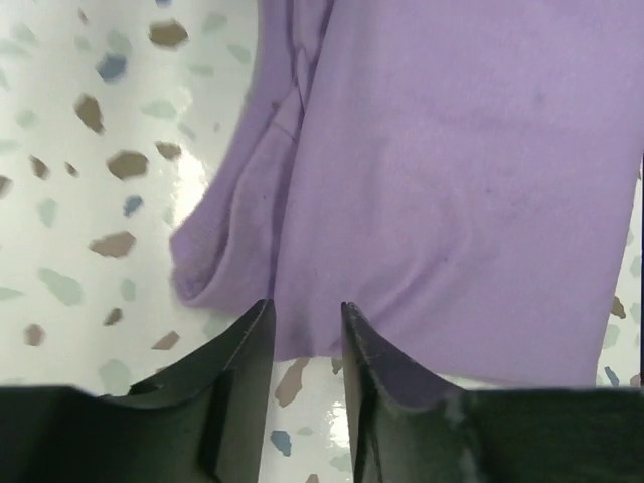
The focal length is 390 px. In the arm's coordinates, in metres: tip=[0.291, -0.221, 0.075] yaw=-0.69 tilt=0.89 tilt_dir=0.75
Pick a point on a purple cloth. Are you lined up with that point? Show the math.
Purple cloth: at (444, 186)
Going straight down, the gripper lands at: (296, 298)
Error right in the picture ~ 0.077 m
Error up in the picture ~ 0.057 m
Picture right, in the arm's axes = (cos(yaw), sin(yaw)) = (cos(-0.69), sin(-0.69)) = (0.771, -0.637)
Picture up, in the arm's axes = (-sin(yaw), cos(yaw)) = (0.637, 0.771)
Move = error right * picture right + error up * picture up = 0.077 * (0.771, -0.637) + 0.057 * (0.637, 0.771) = (0.096, -0.005) m
Goal = tip + move = (0.291, -0.221) + (0.096, -0.005) = (0.387, -0.226) m
Distance to move = sqrt(0.096**2 + (-0.005)**2) = 0.096 m
Lined up (within 0.02 m)? 0.096 >= 0.02, so no
